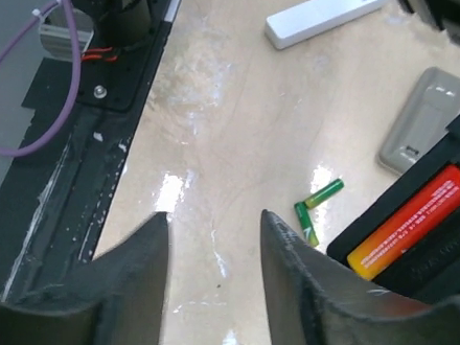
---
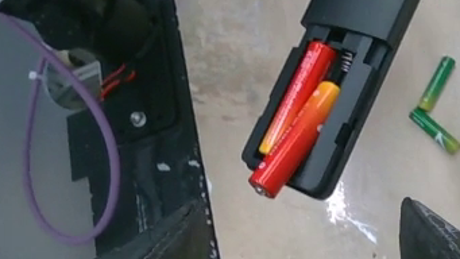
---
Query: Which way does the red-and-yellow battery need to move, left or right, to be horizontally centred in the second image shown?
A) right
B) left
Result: B
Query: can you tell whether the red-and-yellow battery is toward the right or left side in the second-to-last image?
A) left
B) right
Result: B
